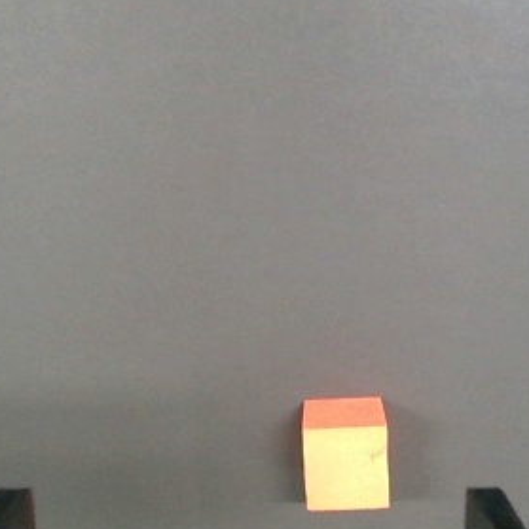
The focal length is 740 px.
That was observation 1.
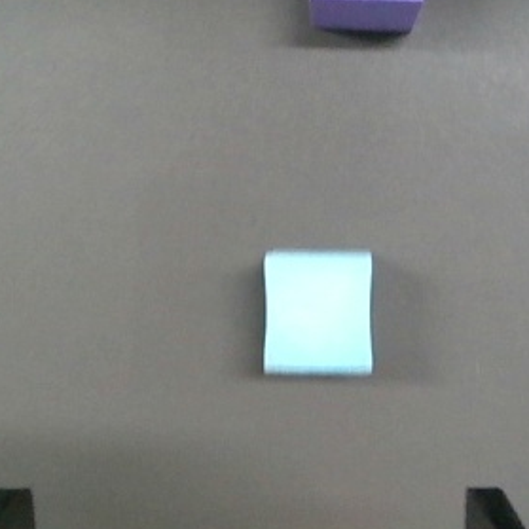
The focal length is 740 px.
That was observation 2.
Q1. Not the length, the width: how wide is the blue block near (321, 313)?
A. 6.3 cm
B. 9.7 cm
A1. A

